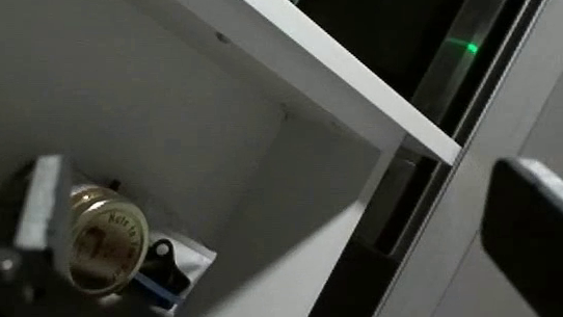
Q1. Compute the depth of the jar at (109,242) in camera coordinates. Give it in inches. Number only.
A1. 22

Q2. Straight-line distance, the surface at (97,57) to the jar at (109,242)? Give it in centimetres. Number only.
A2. 14

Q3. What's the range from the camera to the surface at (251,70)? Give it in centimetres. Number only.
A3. 58

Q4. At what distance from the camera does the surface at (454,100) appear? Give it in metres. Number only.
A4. 0.76

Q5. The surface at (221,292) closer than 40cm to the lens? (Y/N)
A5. N

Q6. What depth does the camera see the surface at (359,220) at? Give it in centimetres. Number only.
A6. 67

